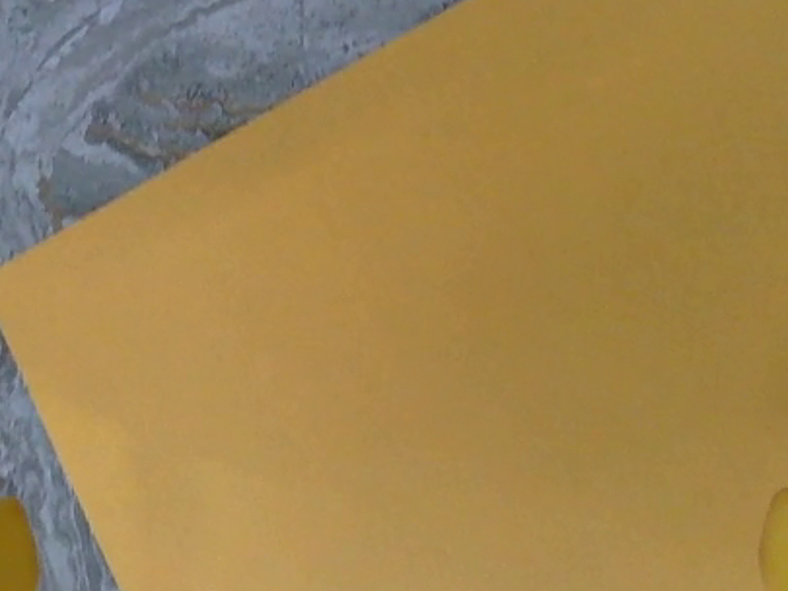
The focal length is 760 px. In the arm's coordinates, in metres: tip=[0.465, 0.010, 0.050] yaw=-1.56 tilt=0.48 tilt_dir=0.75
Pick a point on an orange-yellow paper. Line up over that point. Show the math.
Orange-yellow paper: pixel (434, 387)
Spot straight below the gripper: (464, 445)
Gap right in the image: about -0.005 m
Gap up in the image: about 0.009 m
Image right, in the arm's axes = (cos(yaw), sin(yaw)) = (cos(-1.56), sin(-1.56)) = (0.011, -1.000)
Image up, in the arm's axes = (-sin(yaw), cos(yaw)) = (1.000, 0.011)
Move = gap right * image right + gap up * image up = -0.005 * (0.011, -1.000) + 0.009 * (1.000, 0.011) = (0.009, 0.005) m
Target = tip + move = (0.465, 0.010) + (0.009, 0.005) = (0.474, 0.015) m
Distance to move = sqrt(0.009^2 + 0.005^2) = 0.010 m
Already lined up (within 0.02 m)? 0.010 < 0.02, so yes
